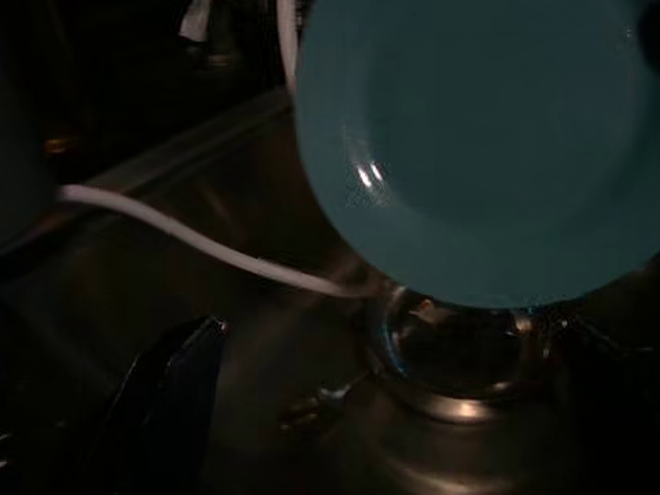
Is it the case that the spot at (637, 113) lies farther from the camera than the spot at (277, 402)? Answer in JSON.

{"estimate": false}

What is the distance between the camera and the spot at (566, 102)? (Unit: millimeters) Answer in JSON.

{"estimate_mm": 245}

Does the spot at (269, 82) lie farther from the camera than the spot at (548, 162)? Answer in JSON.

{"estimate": true}

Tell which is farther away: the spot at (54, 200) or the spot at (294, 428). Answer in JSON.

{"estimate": "spot at (294, 428)"}

